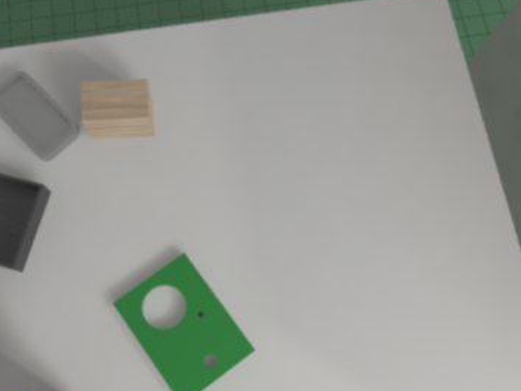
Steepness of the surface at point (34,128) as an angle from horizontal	1°
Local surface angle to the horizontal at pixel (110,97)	0°
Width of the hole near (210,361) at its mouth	14 mm
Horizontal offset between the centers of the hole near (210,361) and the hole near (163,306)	74 mm
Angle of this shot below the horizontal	73°
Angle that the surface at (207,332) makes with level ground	0°
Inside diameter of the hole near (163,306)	46 mm
